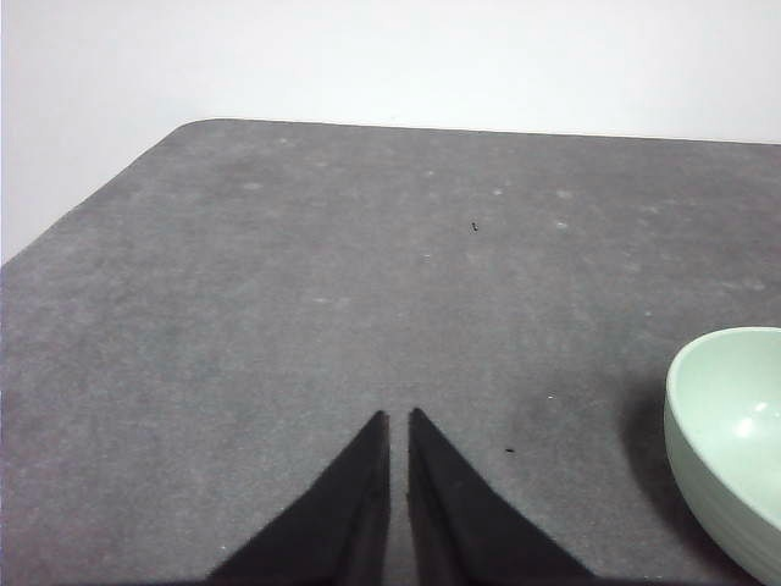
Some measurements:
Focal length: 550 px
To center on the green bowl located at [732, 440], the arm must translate right.
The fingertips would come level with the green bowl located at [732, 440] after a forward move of 0.126 m.
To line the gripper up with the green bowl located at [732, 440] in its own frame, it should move 0.163 m to the right and 0.092 m down.
